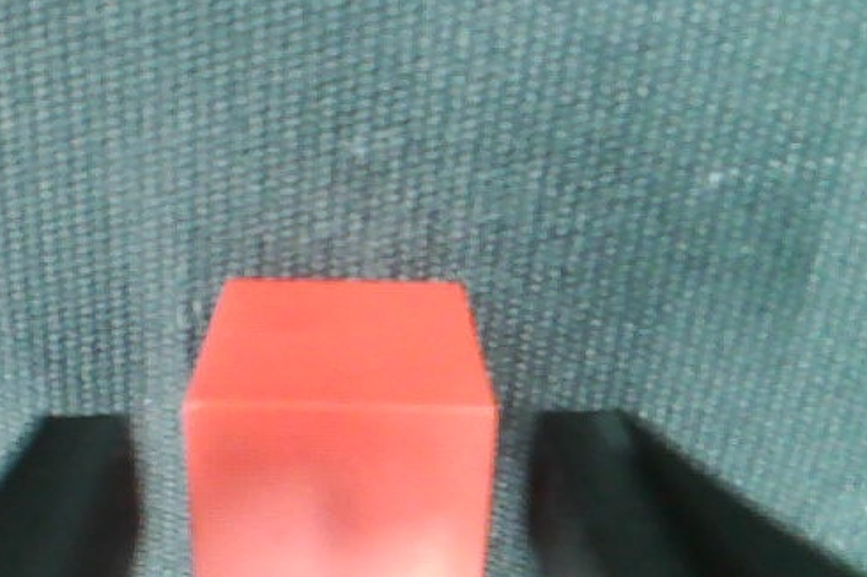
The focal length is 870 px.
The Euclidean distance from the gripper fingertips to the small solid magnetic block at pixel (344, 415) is 3.2 cm.
